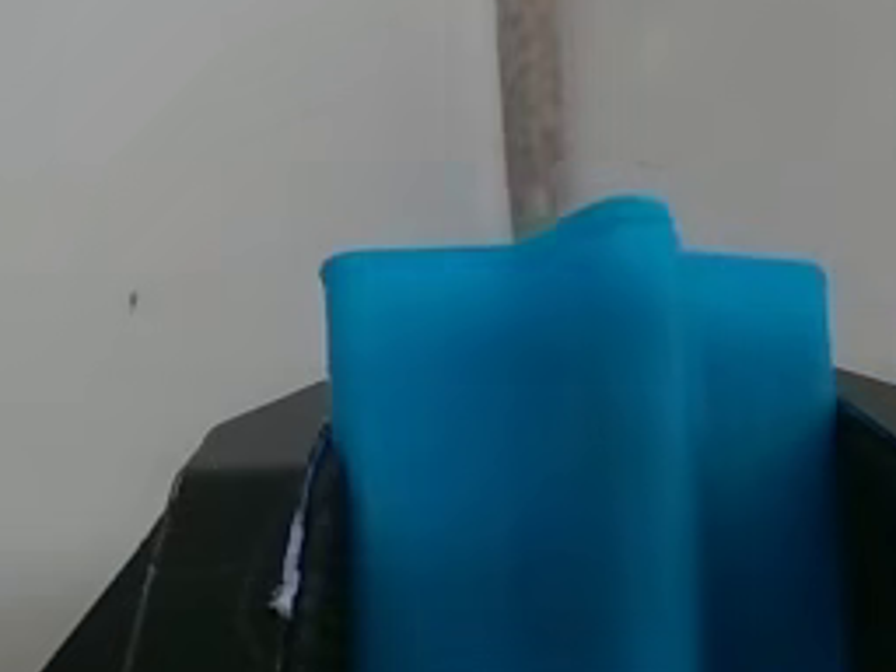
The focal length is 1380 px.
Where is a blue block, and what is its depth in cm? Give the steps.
Pixel: (589, 407)
Edge pixels: (348, 482), (830, 449)
Size in pixels = sqrt((830 - 348)^2 + (482 - 449)^2) = 483 px
Physical size ≈ 2.9 cm
Depth = focal length * physical size / size in pixels = 1380 * 2.9 / 483 = 8.3 cm
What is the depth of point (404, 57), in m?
0.109
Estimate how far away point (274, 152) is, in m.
0.108
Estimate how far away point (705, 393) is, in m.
0.082
